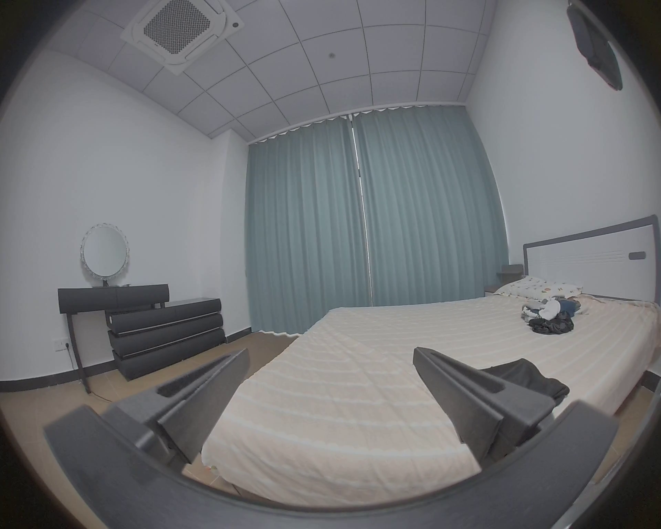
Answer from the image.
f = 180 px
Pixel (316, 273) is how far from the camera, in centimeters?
I'd estimate 208 centimeters.
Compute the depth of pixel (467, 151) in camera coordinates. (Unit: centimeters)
About 163 centimeters.
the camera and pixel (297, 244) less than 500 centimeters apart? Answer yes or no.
Yes
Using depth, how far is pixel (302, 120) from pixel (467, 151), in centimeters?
~224 centimeters
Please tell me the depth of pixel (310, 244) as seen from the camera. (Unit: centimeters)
I'd estimate 210 centimeters.
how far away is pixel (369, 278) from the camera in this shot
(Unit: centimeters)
Roughly 193 centimeters.
